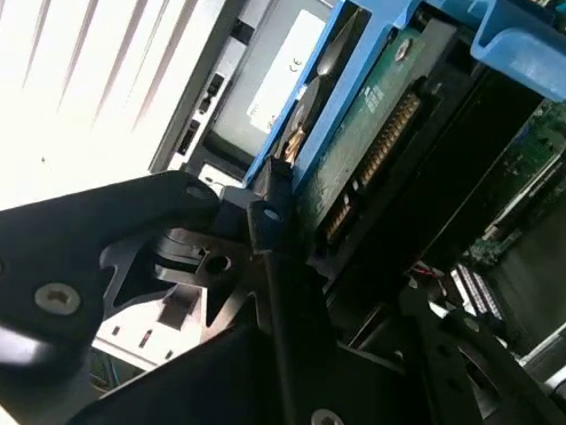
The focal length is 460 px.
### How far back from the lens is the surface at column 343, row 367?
8.0 cm.

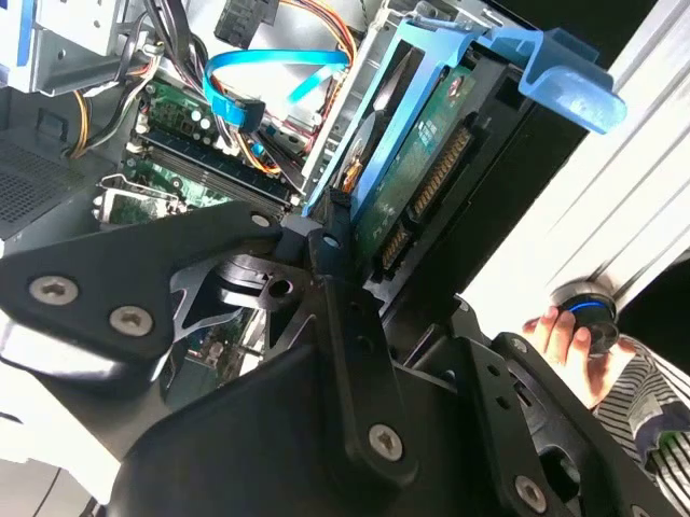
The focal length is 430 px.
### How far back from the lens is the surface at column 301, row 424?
6.7 cm.

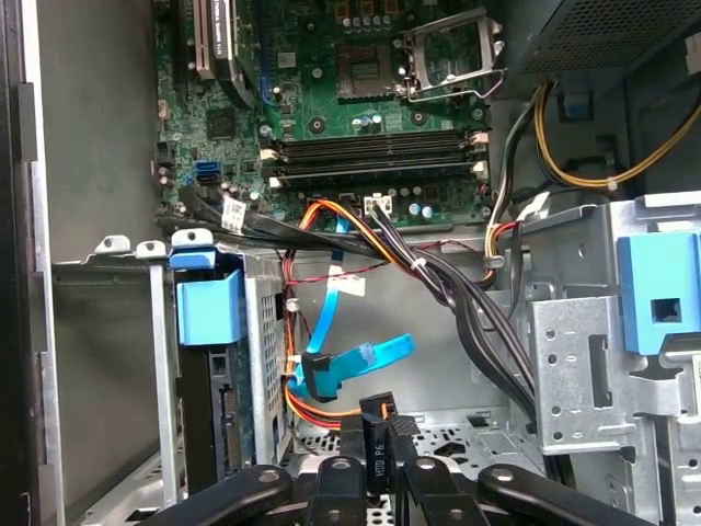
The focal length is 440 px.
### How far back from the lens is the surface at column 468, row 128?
30.4 cm.

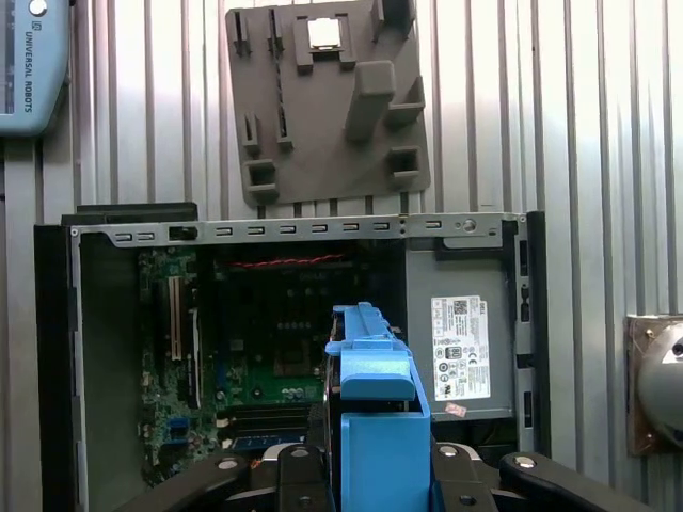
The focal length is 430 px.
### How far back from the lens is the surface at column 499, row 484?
11.0 cm.

